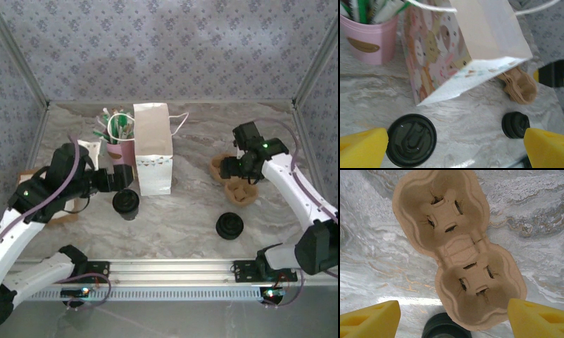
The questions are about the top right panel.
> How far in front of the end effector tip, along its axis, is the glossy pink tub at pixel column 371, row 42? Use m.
0.201 meters
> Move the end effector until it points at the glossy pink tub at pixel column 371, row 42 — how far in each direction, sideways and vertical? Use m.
0.163 meters to the left, 0.032 meters up
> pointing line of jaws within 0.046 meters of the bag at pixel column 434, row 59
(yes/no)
yes
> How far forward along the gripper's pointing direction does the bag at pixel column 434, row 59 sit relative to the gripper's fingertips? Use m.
0.138 meters
